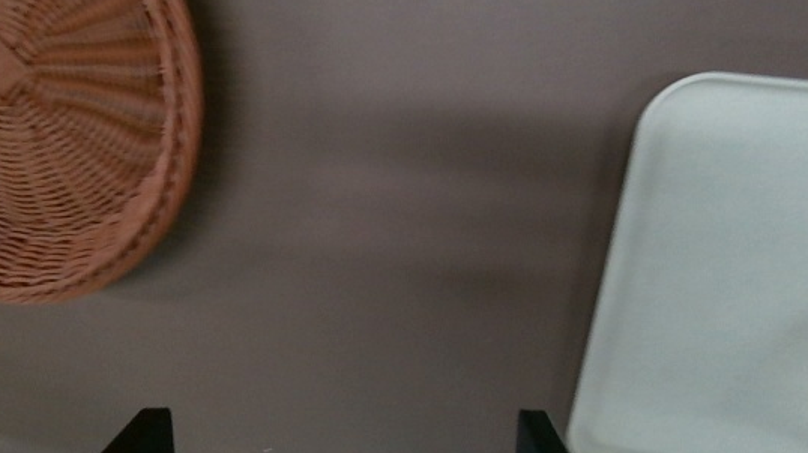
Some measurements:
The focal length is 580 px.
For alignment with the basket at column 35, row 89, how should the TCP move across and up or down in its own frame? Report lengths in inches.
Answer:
left by 8.3 in, then up by 4.2 in
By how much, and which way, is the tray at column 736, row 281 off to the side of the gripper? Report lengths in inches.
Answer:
right by 8.4 in
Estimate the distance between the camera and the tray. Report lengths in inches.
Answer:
approx. 13.3 in
